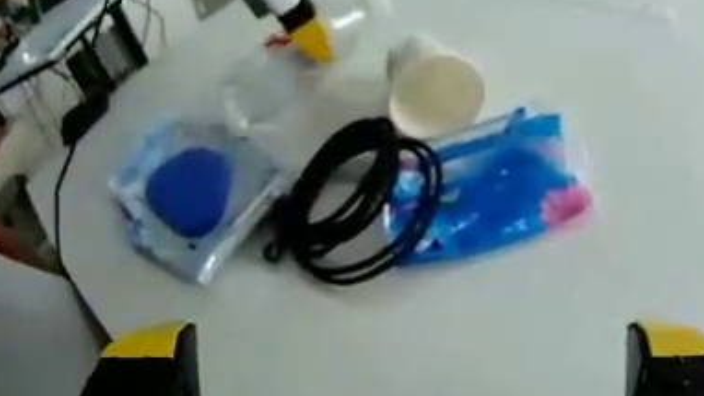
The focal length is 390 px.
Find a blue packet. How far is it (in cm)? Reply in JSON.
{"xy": [515, 188], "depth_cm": 23.1}
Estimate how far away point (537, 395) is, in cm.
15.8
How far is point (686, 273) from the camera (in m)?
0.184
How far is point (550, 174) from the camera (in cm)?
23.1
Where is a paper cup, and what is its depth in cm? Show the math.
Location: (435, 87)
Edges: (389, 86), (483, 86)
Size in pixels = 483 - 389 = 94 px
True size ≈ 6.9 cm
Distance = focal length * true size / size in pixels = 390 * 6.9 / 94 = 28.6 cm
